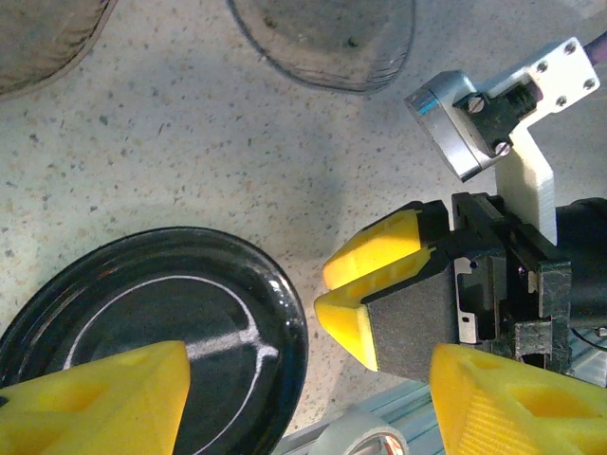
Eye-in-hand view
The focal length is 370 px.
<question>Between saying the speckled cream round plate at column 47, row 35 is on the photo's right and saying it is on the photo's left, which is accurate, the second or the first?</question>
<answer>the second</answer>
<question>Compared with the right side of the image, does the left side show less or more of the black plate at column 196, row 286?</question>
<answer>more</answer>
